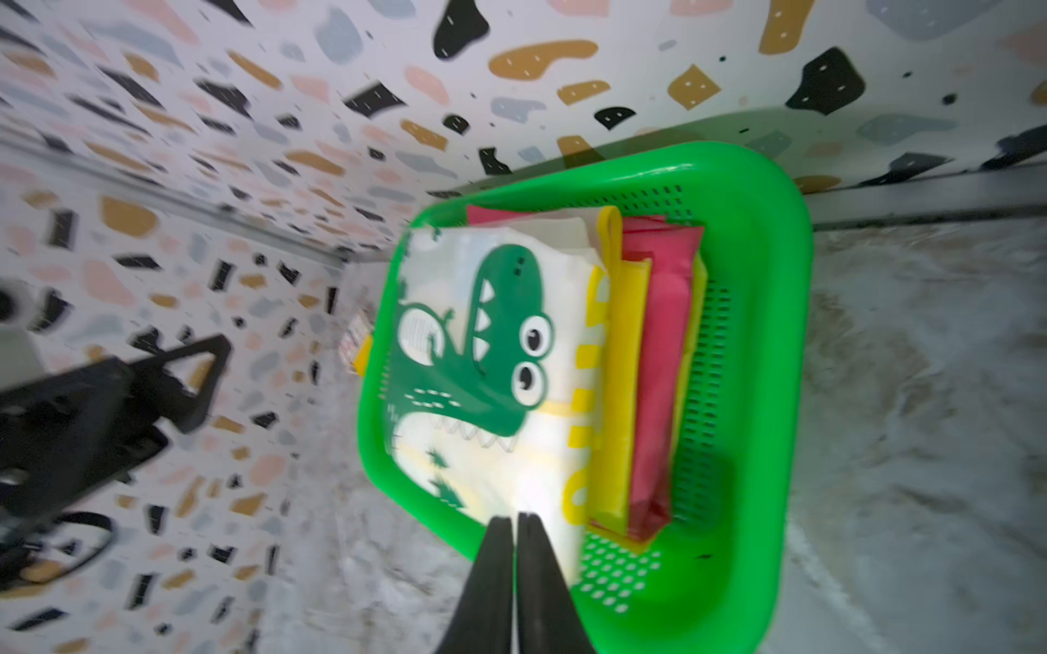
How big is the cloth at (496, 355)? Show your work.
Real size ≈ 18.8 cm
Edges: (478, 521), (510, 228)
Size in pixels = √((510 - 478)² + (521 - 228)²) = 295 px
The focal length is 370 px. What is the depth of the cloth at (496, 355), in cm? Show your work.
Depth = focal length × real size / size in pixels = 370 × 18.8 / 295 = 23.6 cm
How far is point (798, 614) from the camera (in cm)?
21.6
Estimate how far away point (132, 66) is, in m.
0.30
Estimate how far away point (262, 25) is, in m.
0.23
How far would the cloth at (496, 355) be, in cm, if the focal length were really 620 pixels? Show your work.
Depth = focal length × real size / size in pixels = 620 × 18.8 / 295 = 39.5 cm
